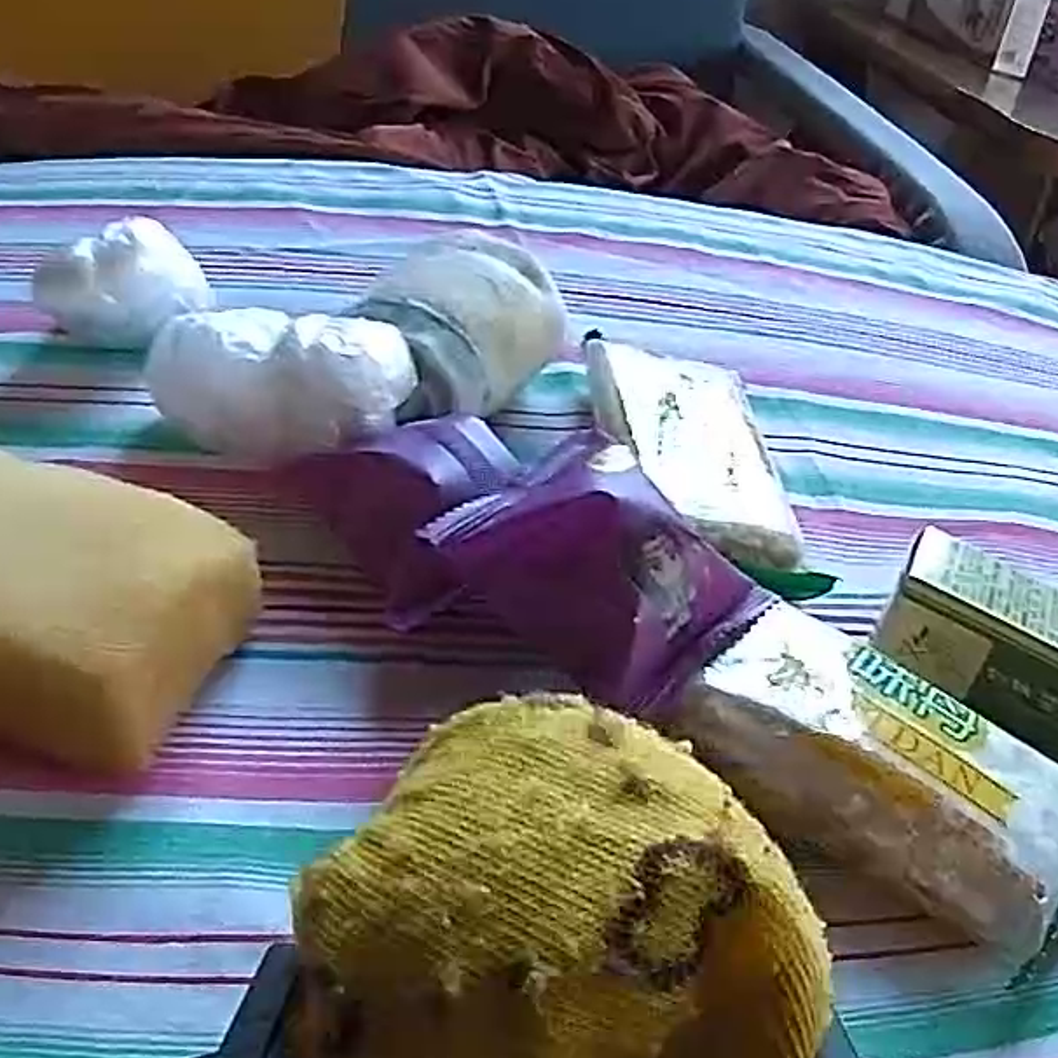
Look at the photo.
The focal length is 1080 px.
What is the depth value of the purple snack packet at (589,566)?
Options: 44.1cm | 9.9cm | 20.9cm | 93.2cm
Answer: 20.9cm
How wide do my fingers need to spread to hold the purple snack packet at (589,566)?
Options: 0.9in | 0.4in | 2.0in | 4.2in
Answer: 2.0in
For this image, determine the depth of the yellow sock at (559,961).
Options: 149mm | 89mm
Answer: 89mm
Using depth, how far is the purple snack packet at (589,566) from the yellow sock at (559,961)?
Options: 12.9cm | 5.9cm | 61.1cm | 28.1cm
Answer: 12.9cm
